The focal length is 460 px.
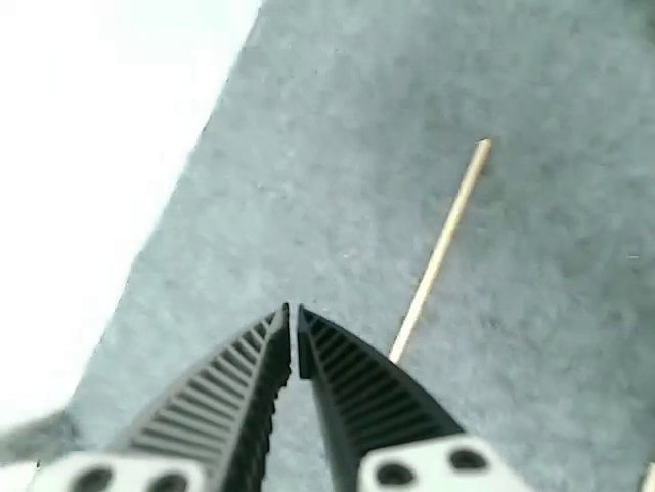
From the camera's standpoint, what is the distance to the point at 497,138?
26.7 centimetres

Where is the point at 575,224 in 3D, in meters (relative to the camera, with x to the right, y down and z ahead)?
(0.133, -0.011, 0.247)

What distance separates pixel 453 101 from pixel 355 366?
0.222 meters

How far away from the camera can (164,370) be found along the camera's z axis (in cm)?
38.3

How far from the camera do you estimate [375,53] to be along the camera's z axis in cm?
30.5

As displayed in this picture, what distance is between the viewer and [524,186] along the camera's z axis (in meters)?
0.260

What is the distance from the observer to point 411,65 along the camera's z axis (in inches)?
11.53

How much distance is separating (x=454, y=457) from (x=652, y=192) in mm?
221

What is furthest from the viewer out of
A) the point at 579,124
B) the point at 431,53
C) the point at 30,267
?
the point at 30,267

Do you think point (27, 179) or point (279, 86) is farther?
point (279, 86)

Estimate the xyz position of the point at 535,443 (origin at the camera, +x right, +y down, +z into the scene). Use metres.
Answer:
(0.114, 0.107, 0.252)

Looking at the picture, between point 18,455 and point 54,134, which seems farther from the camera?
point 18,455

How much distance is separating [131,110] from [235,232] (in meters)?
0.111

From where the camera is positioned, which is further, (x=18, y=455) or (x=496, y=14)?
(x=18, y=455)

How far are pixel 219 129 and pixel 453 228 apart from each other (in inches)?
7.90

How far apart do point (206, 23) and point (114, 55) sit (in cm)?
7.0

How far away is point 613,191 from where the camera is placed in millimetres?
240

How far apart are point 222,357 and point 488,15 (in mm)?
260

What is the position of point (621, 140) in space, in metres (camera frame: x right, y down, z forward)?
(0.152, -0.054, 0.239)

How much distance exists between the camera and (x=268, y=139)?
0.343 metres

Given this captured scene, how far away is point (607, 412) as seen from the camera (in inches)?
9.33

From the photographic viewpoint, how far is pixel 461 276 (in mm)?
274

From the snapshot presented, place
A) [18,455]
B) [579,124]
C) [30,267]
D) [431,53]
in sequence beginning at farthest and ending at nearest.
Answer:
1. [18,455]
2. [30,267]
3. [431,53]
4. [579,124]
